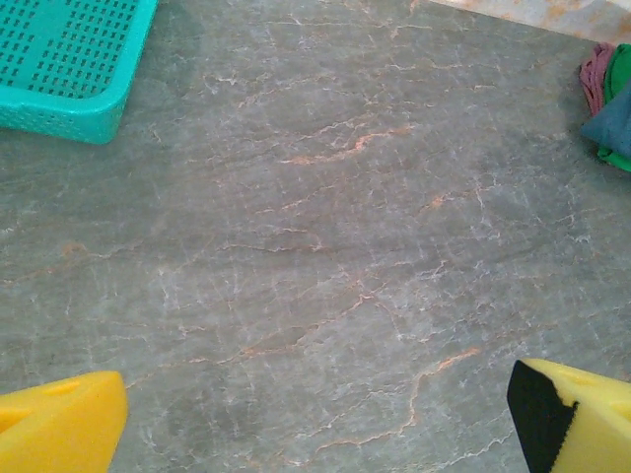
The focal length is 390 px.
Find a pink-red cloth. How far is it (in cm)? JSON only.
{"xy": [595, 68], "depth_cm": 58.3}
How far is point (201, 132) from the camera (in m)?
0.411
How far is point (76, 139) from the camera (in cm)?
36.5
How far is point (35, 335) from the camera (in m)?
0.311
